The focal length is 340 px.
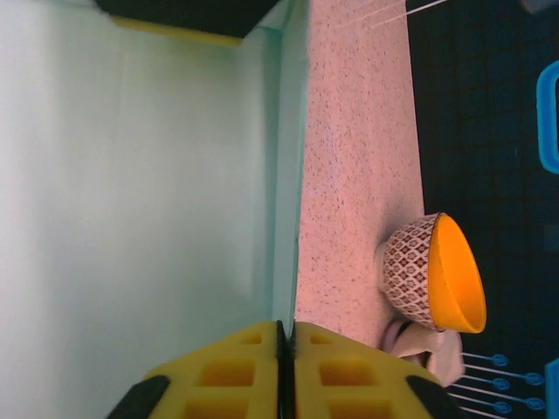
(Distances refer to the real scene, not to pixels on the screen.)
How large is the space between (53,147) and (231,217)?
9.1cm

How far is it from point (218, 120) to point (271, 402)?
0.517ft

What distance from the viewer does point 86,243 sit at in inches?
5.11

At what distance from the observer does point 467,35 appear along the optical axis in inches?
17.24

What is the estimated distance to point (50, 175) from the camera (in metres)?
0.121

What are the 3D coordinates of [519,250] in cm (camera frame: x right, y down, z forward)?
(31.6, 4.9, 44.8)

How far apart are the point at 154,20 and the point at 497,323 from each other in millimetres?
556

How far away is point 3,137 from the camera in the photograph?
0.362ft

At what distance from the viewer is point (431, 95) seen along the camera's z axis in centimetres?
47.3

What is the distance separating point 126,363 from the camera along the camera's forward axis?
5.53 inches

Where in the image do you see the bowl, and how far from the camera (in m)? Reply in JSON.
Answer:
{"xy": [437, 275], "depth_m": 0.285}

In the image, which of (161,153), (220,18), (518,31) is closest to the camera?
(220,18)

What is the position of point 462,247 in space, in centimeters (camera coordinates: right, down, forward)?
(19.2, 3.6, 35.8)

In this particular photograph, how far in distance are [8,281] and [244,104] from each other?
143 mm

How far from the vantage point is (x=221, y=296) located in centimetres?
18.3

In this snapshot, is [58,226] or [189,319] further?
[189,319]

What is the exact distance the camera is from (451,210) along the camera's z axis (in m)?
0.486

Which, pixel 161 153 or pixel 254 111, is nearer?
pixel 161 153
